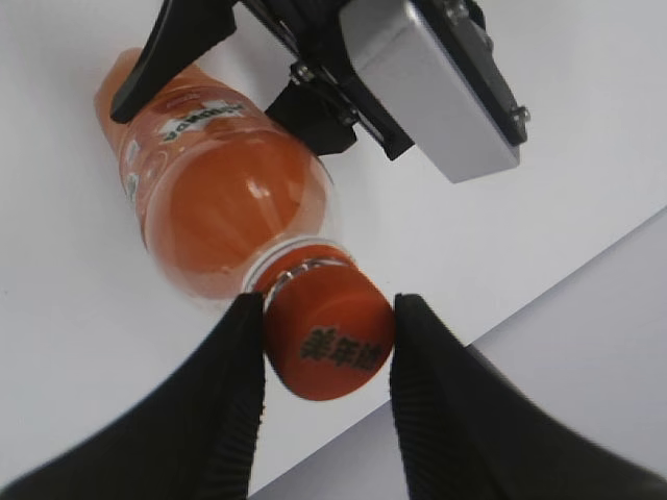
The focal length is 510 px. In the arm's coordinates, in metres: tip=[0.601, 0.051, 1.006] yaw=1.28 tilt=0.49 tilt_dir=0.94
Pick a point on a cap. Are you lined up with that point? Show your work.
Cap: at (328, 335)
Going straight down, the gripper lands at: (331, 338)
Error right in the image ≈ -0.006 m
Error up in the image ≈ 0.012 m
Image right, in the arm's axes = (cos(yaw), sin(yaw)) = (cos(1.28), sin(1.28)) = (0.287, 0.958)
Image up, in the arm's axes = (-sin(yaw), cos(yaw)) = (-0.958, 0.287)
Move = error right × image right + error up × image up = -0.006 × (0.287, 0.958) + 0.012 × (-0.958, 0.287) = (-0.013, -0.002) m
Target = tip + move = (0.601, 0.051) + (-0.013, -0.002) = (0.588, 0.049) m
Distance to move = √((-0.013)² + (-0.002)²) = 0.013 m
Lined up (within 0.02 m)? 0.013 < 0.02, so yes
